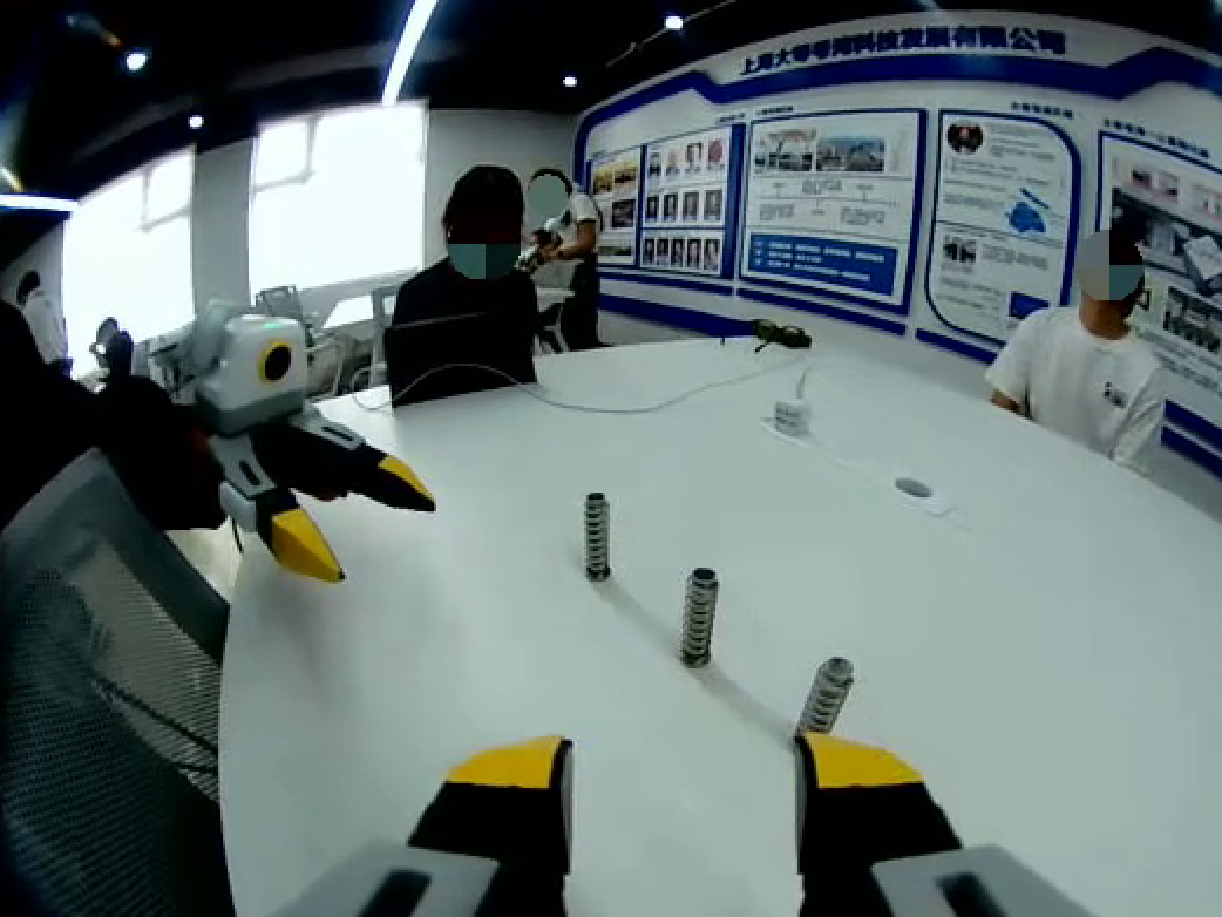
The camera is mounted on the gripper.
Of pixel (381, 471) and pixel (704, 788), pixel (704, 788) is lower.
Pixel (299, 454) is 9.3 centimeters above the table.
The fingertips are 8.5 centimeters off the table.
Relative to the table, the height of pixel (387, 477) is 7.1 centimeters.
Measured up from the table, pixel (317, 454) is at 9.1 centimeters.
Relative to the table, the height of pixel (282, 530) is 8.5 centimeters.
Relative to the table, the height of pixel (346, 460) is 8.5 centimeters.
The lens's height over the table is 20.0 centimeters.
